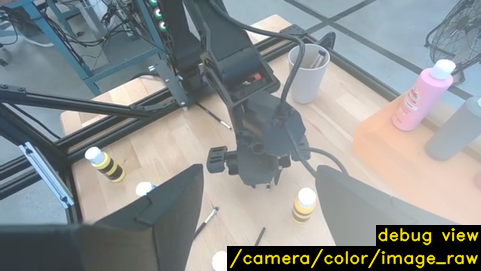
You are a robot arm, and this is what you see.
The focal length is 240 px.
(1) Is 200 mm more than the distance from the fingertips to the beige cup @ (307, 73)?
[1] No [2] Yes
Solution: [1] No
